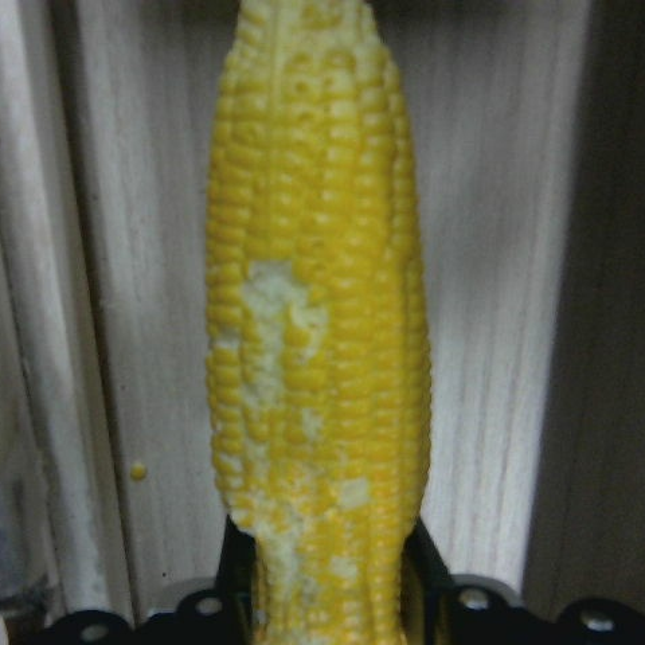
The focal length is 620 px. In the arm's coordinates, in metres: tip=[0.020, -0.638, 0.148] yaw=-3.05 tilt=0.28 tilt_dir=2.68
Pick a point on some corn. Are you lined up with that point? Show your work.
Corn: pixel (317, 308)
Where the gripper would land: (322, 548)
Gap right in the picture ≈ -0.010 m
Gap up in the picture ≈ 0.072 m
Picture right, in the arm's axes = (cos(yaw), sin(yaw)) = (cos(-3.05), sin(-3.05)) = (-0.996, -0.091)
Picture up, in the arm's axes = (-sin(yaw), cos(yaw)) = (0.091, -0.996)
Move = gap right × picture right + gap up × picture up = -0.010 × (-0.996, -0.091) + 0.072 × (0.091, -0.996) = (0.017, -0.071) m
Target = tip + move = (0.020, -0.638) + (0.017, -0.071) = (0.037, -0.709) m
Length of the move = √(0.017² + (-0.071)²) = 0.073 m
Lined up (within 0.02 m)? 0.073 ≥ 0.02, so no
